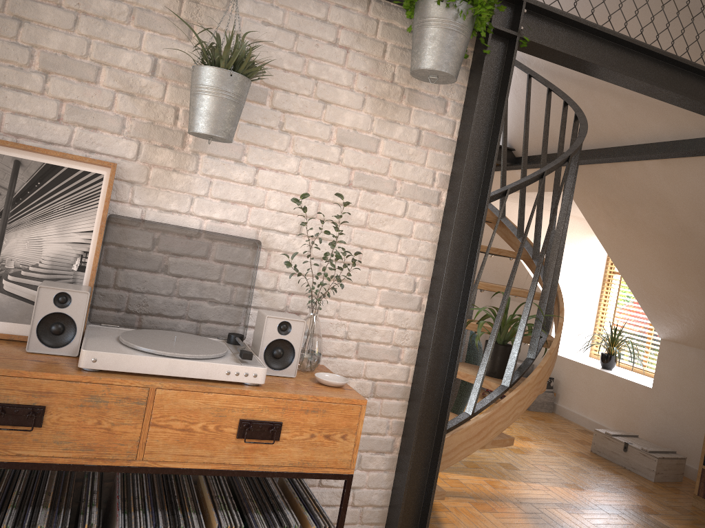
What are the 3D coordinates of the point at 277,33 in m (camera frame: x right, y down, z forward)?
(-0.26, -0.73, 2.16)

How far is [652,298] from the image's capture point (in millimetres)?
5280

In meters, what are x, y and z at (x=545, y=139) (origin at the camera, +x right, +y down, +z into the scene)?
(1.28, -0.65, 4.03)

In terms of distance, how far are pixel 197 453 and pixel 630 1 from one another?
3.26 meters

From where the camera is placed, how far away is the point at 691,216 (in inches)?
166

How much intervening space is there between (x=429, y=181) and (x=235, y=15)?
3.09 ft

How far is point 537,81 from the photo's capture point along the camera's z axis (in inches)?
177

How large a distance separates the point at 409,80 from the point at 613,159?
101 inches

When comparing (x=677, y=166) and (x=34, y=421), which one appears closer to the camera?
(x=34, y=421)

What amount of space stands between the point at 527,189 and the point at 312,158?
3832mm

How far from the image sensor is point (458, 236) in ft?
7.95

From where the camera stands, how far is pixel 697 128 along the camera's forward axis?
3.67 metres

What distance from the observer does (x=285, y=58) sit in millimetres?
2172

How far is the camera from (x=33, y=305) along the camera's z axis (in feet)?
5.99

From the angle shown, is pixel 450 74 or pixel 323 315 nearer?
pixel 450 74

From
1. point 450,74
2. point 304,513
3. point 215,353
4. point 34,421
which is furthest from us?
point 450,74

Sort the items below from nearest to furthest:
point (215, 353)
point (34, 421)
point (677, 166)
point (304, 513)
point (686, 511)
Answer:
point (34, 421), point (215, 353), point (304, 513), point (677, 166), point (686, 511)

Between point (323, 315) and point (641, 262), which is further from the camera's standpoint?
point (641, 262)

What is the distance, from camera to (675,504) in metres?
4.41

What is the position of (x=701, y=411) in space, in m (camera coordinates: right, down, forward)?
(2.94, 1.46, 5.14)

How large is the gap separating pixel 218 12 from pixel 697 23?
255 cm

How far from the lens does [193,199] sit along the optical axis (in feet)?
6.85

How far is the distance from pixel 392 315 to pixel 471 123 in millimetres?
809
